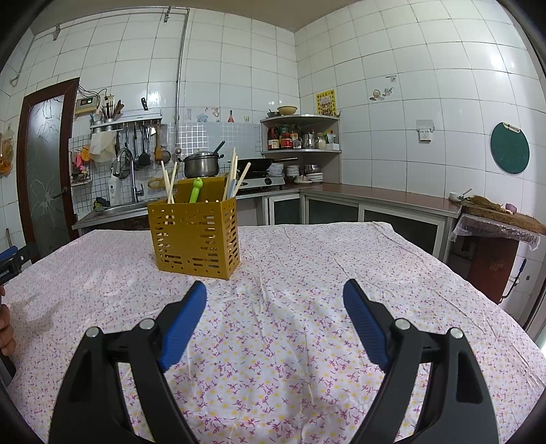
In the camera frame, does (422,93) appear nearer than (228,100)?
Yes

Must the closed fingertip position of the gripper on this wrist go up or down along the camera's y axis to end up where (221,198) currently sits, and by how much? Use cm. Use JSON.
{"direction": "up", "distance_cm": 8.5}

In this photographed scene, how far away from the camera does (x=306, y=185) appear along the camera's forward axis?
1.69 metres

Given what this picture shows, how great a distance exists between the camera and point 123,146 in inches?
47.05

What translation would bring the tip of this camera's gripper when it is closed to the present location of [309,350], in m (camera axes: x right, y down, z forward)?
(0.036, 0.094, 0.058)

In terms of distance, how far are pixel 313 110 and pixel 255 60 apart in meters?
0.84

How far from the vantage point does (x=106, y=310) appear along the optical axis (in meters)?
0.22

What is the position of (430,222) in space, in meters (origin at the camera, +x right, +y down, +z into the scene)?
(0.746, -0.010, 0.798)

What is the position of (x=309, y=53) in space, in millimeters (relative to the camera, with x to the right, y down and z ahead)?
(402, -1941, 1774)

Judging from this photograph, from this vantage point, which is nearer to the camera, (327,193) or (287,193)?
(327,193)

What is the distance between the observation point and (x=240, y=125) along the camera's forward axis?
5.810 feet

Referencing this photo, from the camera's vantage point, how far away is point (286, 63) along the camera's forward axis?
188.0 centimetres

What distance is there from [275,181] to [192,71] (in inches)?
49.76

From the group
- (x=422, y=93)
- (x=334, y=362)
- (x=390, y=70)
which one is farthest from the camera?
(x=390, y=70)

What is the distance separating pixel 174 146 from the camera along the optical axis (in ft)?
4.76

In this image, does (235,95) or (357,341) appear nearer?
(357,341)

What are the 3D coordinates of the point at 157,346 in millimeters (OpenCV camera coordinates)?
(-44, 46, 61)

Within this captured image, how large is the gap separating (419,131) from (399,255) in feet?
4.49

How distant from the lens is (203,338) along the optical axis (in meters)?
0.21

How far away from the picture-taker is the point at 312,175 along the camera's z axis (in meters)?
1.95

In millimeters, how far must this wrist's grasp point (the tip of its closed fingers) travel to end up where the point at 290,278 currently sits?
214

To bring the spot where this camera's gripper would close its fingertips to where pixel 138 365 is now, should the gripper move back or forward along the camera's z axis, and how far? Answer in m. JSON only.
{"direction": "back", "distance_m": 0.083}

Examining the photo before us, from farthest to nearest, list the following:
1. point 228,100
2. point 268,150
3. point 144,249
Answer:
point 268,150 > point 228,100 > point 144,249

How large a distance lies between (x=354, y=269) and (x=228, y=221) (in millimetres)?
235

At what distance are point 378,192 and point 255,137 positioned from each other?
1237 millimetres

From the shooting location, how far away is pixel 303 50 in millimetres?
1818

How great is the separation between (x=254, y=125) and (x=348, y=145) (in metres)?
0.91
